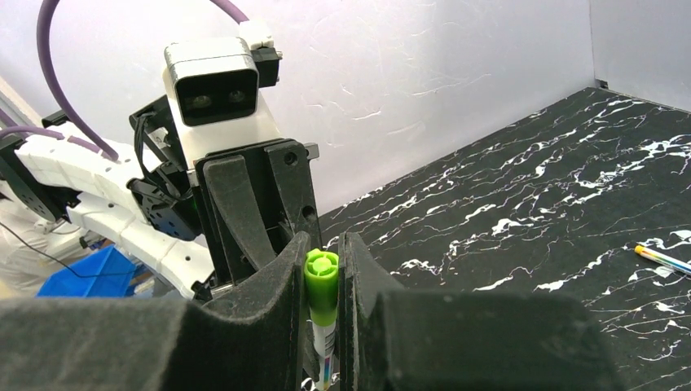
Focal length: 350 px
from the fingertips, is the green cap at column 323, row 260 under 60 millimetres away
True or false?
true
